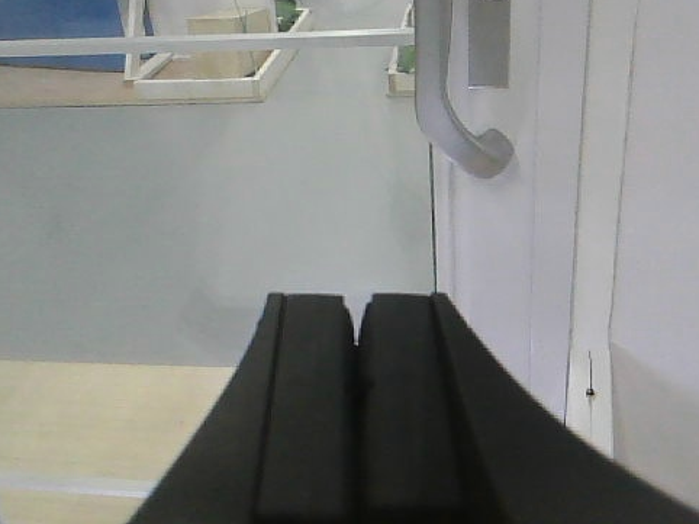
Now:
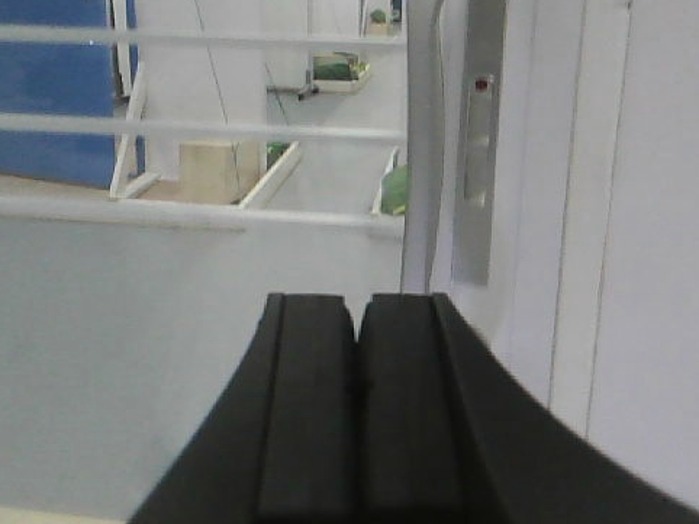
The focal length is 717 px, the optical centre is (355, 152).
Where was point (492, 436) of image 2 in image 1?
on the gripper
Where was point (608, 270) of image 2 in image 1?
[641, 59]
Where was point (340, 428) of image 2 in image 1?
on the gripper
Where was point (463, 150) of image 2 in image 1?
out of view
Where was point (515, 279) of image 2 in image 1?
[542, 79]
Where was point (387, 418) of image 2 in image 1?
on the gripper
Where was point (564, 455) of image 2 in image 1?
on the gripper
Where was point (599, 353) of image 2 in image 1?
[635, 148]
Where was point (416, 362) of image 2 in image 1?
on the gripper
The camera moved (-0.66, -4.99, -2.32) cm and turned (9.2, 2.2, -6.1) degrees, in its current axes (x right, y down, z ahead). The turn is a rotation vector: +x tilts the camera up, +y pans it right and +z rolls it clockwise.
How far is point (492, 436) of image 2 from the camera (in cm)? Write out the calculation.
Match in image 1: it moves with the camera, so can't triangulate
Depth ≈ 8.0 cm
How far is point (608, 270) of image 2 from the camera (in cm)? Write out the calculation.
Match in image 1: (641, 59)
Lens distortion: small
Corrected for the turn = (641, 59) rotated by (-9.2, -2.2, 6.1) degrees = (610, 204)
Disparity in y = 204 - 270 = -66 px
Pixels from centre = 204 - 152 = 52 px
Depth = (focal length * move down - pixels from centre * move ahead) / disparity = (717 * (-4.99) - 52 * (-2.32)) / (-66) = (-3577.83 - (-120.64)) / (-66) = -3457.19 / (-66) = 52.4 cm
